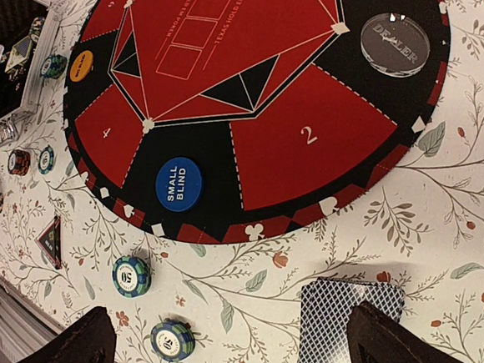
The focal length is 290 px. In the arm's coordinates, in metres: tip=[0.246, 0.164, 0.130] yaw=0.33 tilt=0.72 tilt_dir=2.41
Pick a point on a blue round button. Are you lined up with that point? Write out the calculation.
Blue round button: at (178, 180)
Going straight down, the gripper lands at: (294, 272)
Offset right in the image ≈ -0.096 m
Offset up in the image ≈ 0.077 m
Image right, in the arm's axes = (cos(yaw), sin(yaw)) = (cos(0.33), sin(0.33)) = (0.946, 0.324)
Image up, in the arm's axes = (-sin(yaw), cos(yaw)) = (-0.324, 0.946)
Move = offset right × image right + offset up × image up = -0.096 × (0.946, 0.324) + 0.077 × (-0.324, 0.946) = (-0.116, 0.042) m
Goal = tip + move = (0.246, 0.164) + (-0.116, 0.042) = (0.130, 0.206) m
Length of the move = √((-0.116)² + 0.042²) = 0.123 m
Lined up (within 0.02 m)? 0.123 ≥ 0.02, so no
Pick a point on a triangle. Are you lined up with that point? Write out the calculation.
Triangle: at (256, 76)
Going straight down, the gripper lands at: (294, 272)
Offset right in the image ≈ -0.022 m
Offset up in the image ≈ 0.164 m
Image right, in the arm's axes = (cos(yaw), sin(yaw)) = (cos(0.33), sin(0.33)) = (0.946, 0.324)
Image up, in the arm's axes = (-sin(yaw), cos(yaw)) = (-0.324, 0.946)
Move = offset right × image right + offset up × image up = -0.022 × (0.946, 0.324) + 0.164 × (-0.324, 0.946) = (-0.074, 0.148) m
Goal = tip + move = (0.246, 0.164) + (-0.074, 0.148) = (0.172, 0.312) m
Length of the move = √((-0.074)² + 0.148²) = 0.165 m
Lined up (within 0.02 m)? 0.165 ≥ 0.02, so no
